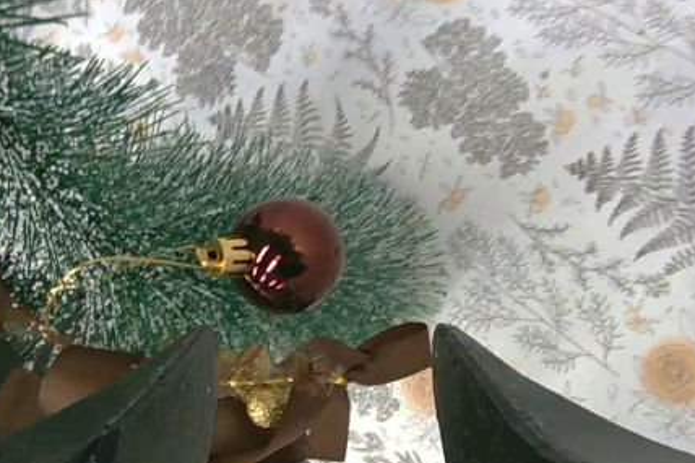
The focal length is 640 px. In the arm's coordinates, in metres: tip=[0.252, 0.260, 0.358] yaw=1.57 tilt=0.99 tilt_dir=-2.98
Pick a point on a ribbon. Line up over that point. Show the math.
Ribbon: pixel (265, 449)
Spot straight below the gripper: (406, 331)
Offset right in the picture ~ -0.028 m
Offset up in the picture ~ -0.033 m
Picture right, in the arm's axes = (cos(yaw), sin(yaw)) = (cos(1.57), sin(1.57)) = (0.001, 1.000)
Picture up, in the arm's axes = (-sin(yaw), cos(yaw)) = (-1.000, 0.001)
Move = offset right * picture right + offset up * picture up = -0.028 * (0.001, 1.000) + (-0.033) * (-1.000, 0.001) = (0.033, -0.028) m
Target = tip + move = (0.252, 0.260) + (0.033, -0.028) = (0.285, 0.232) m
Distance to move = sqrt(0.033**2 + (-0.028)**2) = 0.043 m
Lined up before moving (within 0.02 m)? 0.043 >= 0.02, so no
